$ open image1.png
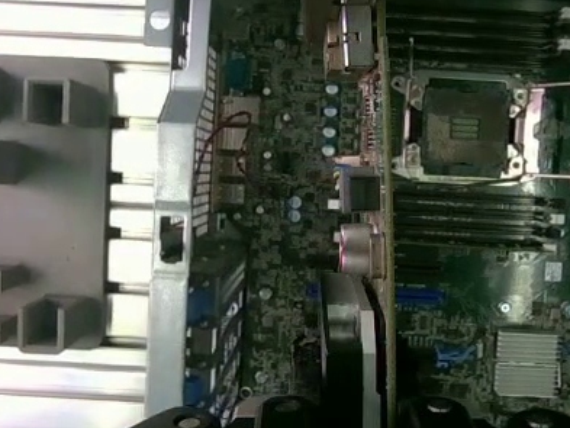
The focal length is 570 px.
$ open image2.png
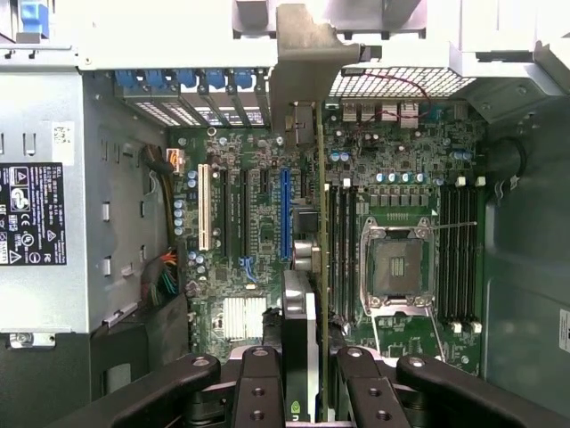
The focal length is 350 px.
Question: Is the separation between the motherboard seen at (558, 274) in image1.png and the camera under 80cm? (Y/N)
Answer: Y.

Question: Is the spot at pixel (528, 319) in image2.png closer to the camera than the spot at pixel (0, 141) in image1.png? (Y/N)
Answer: Y.

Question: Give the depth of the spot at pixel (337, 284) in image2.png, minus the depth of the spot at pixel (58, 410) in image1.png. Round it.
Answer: -7cm.

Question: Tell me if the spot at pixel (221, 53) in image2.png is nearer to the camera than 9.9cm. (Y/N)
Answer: N.

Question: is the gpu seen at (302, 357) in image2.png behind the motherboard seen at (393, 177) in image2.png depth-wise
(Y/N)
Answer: N.

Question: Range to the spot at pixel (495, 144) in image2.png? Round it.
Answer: Roughly 34cm.

